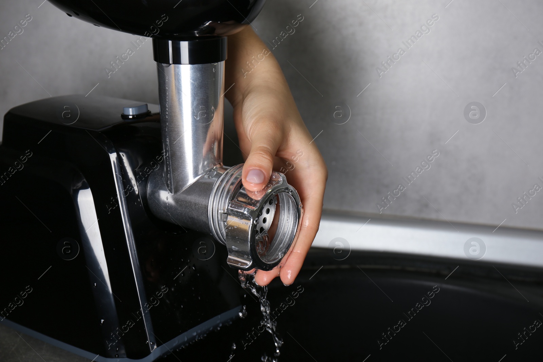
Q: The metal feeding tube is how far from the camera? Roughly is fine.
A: 0.51 m
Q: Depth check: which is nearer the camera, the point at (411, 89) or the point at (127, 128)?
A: the point at (127, 128)
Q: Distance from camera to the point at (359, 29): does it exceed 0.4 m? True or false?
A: true
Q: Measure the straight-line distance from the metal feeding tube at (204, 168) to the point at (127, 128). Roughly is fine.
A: 0.08 m
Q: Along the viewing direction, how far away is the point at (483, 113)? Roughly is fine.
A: 0.73 m
